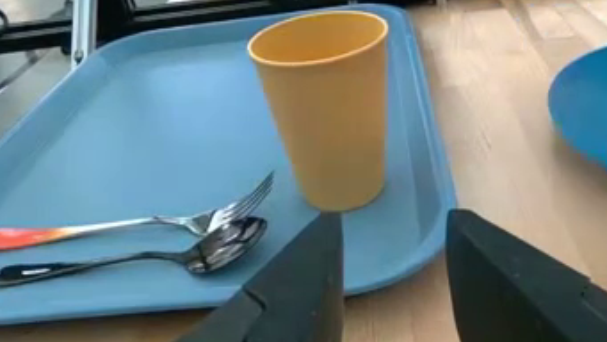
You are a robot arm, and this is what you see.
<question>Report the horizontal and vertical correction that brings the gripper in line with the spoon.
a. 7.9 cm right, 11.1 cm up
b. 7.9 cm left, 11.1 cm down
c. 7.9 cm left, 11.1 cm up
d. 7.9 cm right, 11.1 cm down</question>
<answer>b</answer>
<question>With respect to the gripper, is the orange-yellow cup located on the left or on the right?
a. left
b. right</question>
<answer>a</answer>
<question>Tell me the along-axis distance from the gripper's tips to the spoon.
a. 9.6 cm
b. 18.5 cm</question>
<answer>b</answer>
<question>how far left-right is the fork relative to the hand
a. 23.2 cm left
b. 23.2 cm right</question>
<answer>a</answer>
